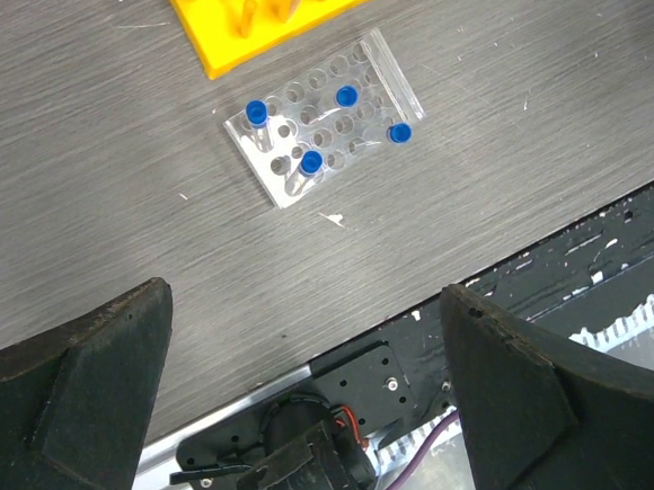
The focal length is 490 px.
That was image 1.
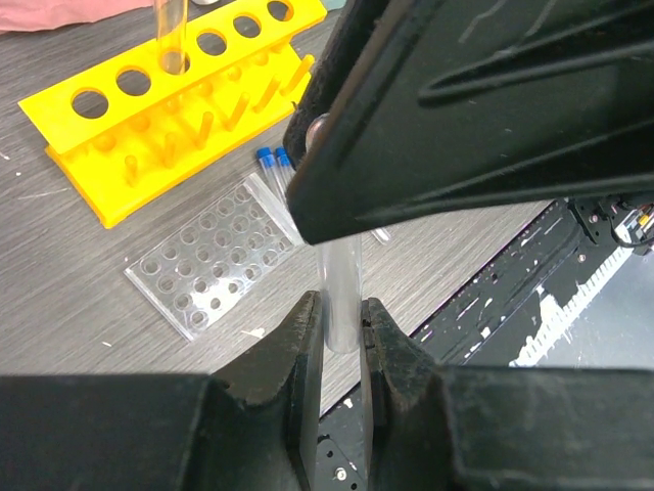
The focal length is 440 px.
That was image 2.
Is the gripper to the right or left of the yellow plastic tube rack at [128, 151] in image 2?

right

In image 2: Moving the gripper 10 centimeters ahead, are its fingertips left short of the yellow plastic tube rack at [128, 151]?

Yep.

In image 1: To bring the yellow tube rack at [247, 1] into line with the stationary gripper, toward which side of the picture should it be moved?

right

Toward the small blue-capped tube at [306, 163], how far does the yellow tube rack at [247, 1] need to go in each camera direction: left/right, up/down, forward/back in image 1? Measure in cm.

3.6 to the right; 9.7 down; 1.7 forward

